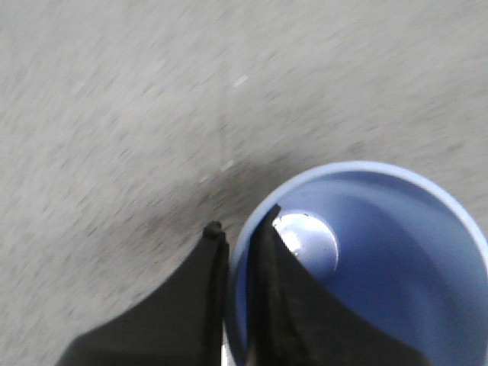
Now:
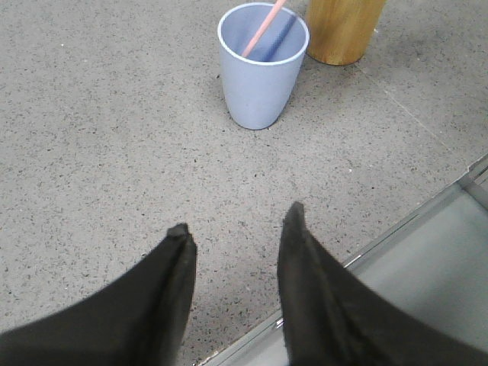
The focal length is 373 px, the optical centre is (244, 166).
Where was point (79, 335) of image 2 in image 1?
on the gripper
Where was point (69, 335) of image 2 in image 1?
on the gripper
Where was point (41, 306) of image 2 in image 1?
out of view
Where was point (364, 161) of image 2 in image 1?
out of view
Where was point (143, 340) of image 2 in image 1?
on the gripper
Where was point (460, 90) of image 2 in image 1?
out of view
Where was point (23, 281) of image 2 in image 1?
out of view
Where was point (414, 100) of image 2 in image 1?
out of view
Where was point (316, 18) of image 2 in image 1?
out of view
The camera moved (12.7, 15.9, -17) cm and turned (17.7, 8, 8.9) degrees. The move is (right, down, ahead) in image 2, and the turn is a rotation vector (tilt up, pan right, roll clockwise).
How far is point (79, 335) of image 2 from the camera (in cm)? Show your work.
Same point in image 1: it moves with the camera, so can't triangulate
Depth by eye ≈ 6.2 cm
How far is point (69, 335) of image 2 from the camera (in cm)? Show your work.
Same point in image 1: it moves with the camera, so can't triangulate
Depth by eye ≈ 6.2 cm
